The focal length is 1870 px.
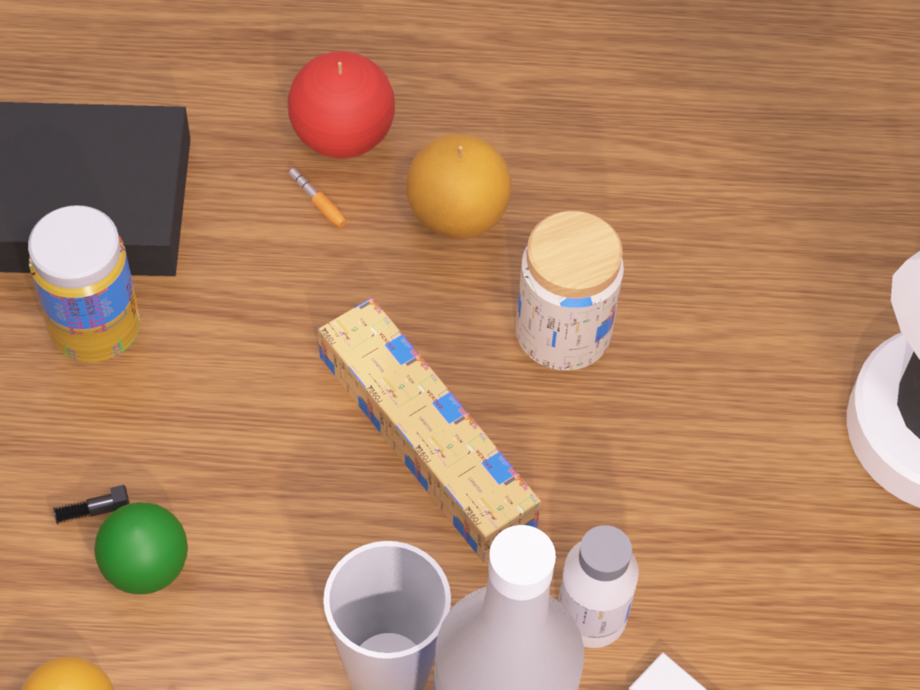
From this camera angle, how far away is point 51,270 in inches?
45.99

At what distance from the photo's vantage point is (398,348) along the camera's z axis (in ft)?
4.01

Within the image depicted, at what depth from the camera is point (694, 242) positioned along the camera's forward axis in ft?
4.33

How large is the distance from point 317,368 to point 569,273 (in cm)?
19.2

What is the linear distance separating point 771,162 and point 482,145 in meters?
0.22

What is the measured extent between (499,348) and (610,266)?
122 millimetres

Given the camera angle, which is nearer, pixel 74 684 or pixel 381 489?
pixel 74 684

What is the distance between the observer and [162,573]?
1134 millimetres

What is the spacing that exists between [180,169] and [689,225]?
14.17 inches

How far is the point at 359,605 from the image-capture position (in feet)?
3.66

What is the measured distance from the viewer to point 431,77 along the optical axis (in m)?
1.39

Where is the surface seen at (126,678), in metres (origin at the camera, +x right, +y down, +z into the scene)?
(-0.202, 0.202, 1.139)

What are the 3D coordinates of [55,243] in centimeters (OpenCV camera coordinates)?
(-25.4, -6.4, 117.9)

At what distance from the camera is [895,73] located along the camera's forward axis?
4.615 ft

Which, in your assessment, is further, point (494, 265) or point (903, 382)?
point (494, 265)

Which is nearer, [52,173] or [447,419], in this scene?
[447,419]

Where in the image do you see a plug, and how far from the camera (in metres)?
(319, 199), 1.319 metres

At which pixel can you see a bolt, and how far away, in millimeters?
(93, 505), 1183 millimeters

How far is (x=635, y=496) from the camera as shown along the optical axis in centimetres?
121.4
